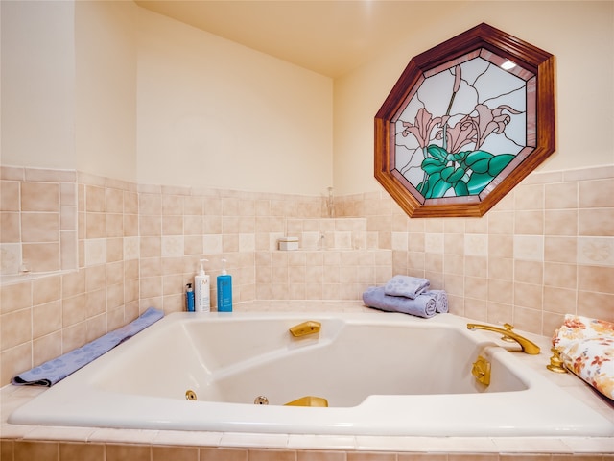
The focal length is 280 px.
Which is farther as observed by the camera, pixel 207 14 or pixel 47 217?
pixel 207 14

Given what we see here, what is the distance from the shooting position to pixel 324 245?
1991mm

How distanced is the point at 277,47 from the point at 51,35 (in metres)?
1.23

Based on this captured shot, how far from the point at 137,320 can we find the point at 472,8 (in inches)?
92.0

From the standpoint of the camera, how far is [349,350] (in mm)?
1456

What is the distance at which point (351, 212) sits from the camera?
2139 mm

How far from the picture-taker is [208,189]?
172cm

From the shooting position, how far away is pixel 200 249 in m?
1.68

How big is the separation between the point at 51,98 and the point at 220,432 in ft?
4.37

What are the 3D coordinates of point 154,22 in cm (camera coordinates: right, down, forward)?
(-85, -116, 157)

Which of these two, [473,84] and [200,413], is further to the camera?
[473,84]

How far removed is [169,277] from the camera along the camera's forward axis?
1593 millimetres

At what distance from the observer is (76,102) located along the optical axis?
1.12 m

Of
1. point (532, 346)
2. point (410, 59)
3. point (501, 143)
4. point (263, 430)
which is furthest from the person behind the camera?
point (410, 59)

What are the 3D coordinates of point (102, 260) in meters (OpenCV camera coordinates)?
(-0.92, 0.14, 1.27)

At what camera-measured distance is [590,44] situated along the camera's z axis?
111cm

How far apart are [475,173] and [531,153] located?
26 cm

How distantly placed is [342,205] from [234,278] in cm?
99

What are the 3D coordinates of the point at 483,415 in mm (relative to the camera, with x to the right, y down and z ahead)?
(436, 457, 696)

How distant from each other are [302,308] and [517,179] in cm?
128

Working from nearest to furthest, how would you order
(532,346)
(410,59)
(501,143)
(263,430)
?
(263,430) → (532,346) → (501,143) → (410,59)

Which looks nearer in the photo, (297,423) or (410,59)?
(297,423)

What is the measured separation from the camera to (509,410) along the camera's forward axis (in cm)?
72
